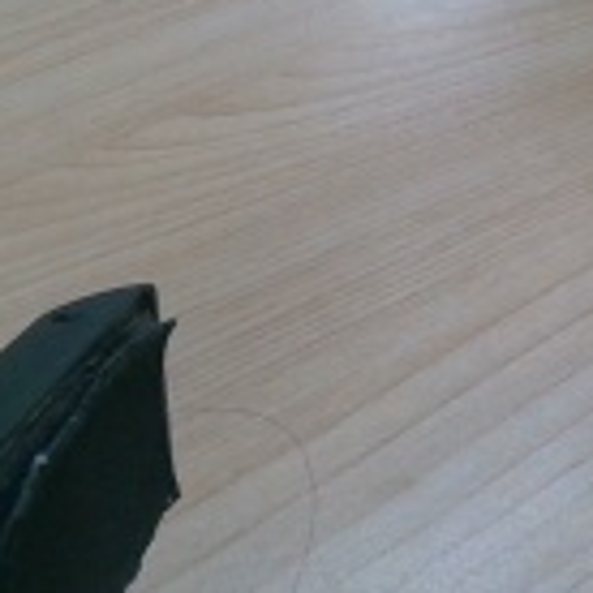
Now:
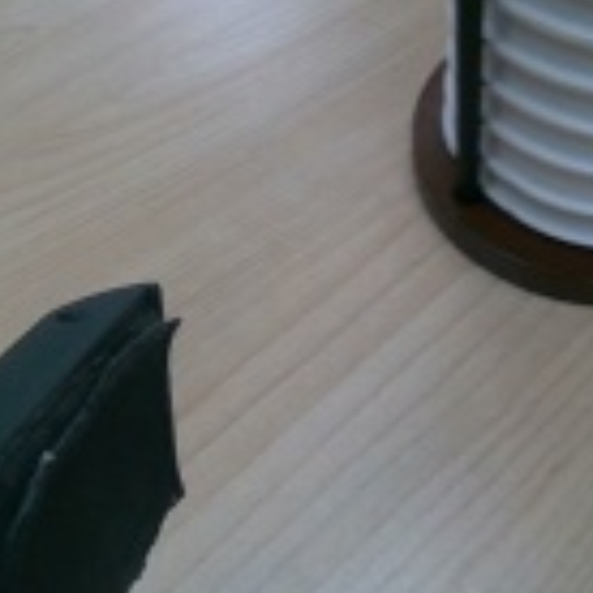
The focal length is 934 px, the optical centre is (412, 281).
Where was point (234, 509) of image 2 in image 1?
[538, 427]
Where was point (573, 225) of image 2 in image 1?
out of view
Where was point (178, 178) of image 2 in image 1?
[494, 95]
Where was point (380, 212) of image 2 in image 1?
out of view
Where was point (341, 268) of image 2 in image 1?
out of view
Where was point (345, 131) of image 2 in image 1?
out of view
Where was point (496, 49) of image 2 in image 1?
out of view
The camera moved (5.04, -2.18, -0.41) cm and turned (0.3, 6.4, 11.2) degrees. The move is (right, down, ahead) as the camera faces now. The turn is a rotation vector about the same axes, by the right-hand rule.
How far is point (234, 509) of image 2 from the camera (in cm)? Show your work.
Match in image 1: (538, 427)
Lens distortion: small
Corrected for the turn = (538, 427) rotated by (-0.3, -6.4, -11.2) degrees = (460, 414)
Parallax in x = 460 − 234 = 226 px
Pixels from centre = 460 − 412 = 48 px
Depth = (focal length × move right − pixels from centre × move ahead) ÷ parallax = (934 × 5.04 − 48 × (-0.41)) ÷ 226 = (4707.36 − (-19.68)) ÷ 226 = 4727.04 ÷ 226 = 20.9 cm
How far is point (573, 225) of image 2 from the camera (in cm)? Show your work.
Match in image 1: out of view, so can't triangulate
Estimated depth ≈ 23.1 cm
